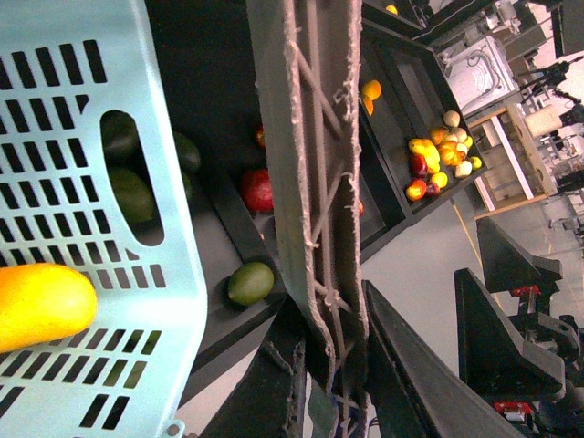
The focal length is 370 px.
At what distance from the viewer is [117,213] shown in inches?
10.27

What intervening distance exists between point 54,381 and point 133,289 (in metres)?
0.08

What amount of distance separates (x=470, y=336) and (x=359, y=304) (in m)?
0.17

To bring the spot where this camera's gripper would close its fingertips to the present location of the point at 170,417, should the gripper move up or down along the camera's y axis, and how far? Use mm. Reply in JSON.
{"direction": "down", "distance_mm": 99}

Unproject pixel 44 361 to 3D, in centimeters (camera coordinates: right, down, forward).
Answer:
(-17.8, 9.9, 26.0)

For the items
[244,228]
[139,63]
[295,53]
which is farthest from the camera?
[244,228]

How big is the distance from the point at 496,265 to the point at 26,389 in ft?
1.10

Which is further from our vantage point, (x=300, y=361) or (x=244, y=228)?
(x=244, y=228)

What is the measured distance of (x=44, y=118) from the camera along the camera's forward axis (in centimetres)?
23.7

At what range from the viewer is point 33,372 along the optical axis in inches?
9.98

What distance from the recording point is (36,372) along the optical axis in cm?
25.3

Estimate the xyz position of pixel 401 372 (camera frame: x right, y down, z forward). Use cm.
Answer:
(2.0, 2.7, 6.7)

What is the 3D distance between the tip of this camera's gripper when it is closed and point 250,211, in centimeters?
53.7

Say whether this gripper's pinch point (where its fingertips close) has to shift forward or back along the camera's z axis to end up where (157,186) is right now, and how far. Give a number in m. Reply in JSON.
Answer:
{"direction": "forward", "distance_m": 0.147}

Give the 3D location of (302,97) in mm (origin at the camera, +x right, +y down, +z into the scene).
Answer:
(2, -23, 65)

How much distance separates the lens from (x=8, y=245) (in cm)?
26.9

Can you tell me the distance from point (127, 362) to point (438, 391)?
0.805 ft

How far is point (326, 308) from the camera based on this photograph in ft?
0.25

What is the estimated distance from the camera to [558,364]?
188 millimetres

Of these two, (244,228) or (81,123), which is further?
(244,228)

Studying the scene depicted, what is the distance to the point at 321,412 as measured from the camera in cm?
8.6

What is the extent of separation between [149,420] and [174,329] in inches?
2.66

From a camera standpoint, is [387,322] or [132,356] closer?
[387,322]

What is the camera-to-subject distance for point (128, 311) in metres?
0.29

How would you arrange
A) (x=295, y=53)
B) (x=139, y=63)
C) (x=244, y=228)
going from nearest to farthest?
(x=295, y=53) → (x=139, y=63) → (x=244, y=228)

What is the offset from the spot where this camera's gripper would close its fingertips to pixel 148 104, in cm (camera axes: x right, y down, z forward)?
(-9.9, -9.7, 12.6)

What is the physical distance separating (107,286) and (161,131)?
0.14 meters
